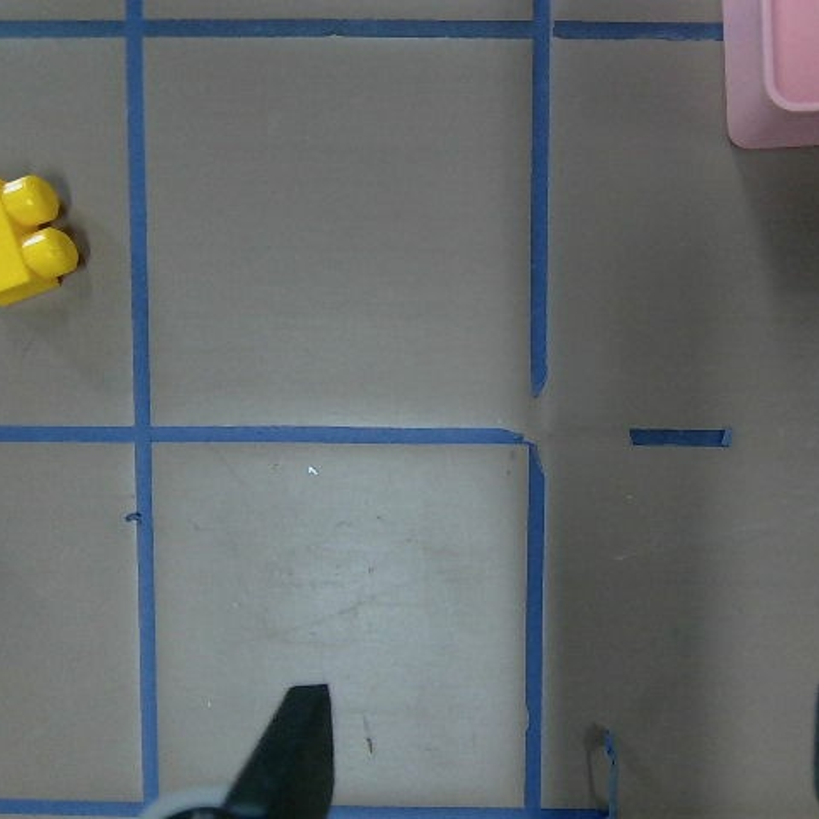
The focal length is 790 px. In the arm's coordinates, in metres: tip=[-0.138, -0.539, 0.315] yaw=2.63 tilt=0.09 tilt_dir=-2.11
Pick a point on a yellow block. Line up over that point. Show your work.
Yellow block: at (14, 239)
Going straight down, the gripper lands at: (542, 494)
Offset right in the image ≈ -0.296 m
Offset up in the image ≈ 0.153 m
Image right, in the arm's axes = (cos(yaw), sin(yaw)) = (cos(2.63), sin(2.63)) = (-0.872, 0.490)
Image up, in the arm's axes = (-sin(yaw), cos(yaw)) = (-0.490, -0.872)
Move = offset right × image right + offset up × image up = -0.296 × (-0.872, 0.490) + 0.153 × (-0.490, -0.872) = (0.183, -0.278) m
New position = tip + move = (-0.138, -0.539) + (0.183, -0.278) = (0.045, -0.817) m
Length of the move = √(0.183² + (-0.278)²) = 0.333 m
Lined up to begin with (within 0.02 m)? 0.333 ≥ 0.02, so no
